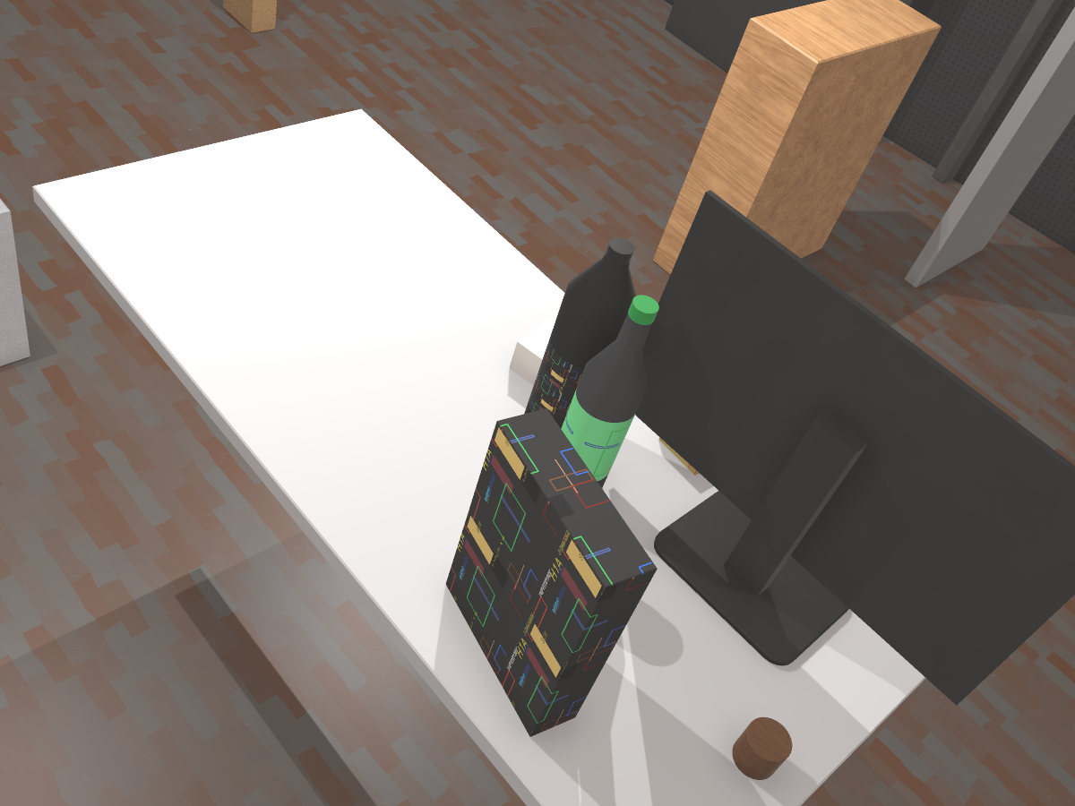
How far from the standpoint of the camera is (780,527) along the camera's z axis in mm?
1211

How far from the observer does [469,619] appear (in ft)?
3.815

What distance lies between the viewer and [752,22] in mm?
2539

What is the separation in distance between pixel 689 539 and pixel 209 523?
1.143 m

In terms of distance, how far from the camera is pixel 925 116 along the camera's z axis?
3830 mm

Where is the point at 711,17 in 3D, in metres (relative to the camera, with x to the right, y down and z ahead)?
(0.654, -1.448, 3.973)

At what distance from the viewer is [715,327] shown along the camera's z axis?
120.3 centimetres

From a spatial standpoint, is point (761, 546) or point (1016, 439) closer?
point (1016, 439)

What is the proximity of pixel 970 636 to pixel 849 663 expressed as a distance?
0.182 metres

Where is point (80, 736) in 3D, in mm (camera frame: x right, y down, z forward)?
(-757, 552, 1751)

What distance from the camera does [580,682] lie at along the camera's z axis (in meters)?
1.049

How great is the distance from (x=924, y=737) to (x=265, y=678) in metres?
1.311

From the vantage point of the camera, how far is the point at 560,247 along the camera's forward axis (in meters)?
3.000

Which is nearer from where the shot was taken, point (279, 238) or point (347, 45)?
point (279, 238)

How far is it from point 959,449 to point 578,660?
42.6cm

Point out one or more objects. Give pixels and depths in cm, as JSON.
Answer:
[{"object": "cylinder", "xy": [761, 748], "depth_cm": 110.2}, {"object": "bottle", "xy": [611, 392], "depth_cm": 119.9}]

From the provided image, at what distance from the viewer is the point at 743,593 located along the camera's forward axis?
1.282 m

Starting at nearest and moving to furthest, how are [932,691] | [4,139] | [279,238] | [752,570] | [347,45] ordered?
[752,570], [279,238], [932,691], [4,139], [347,45]
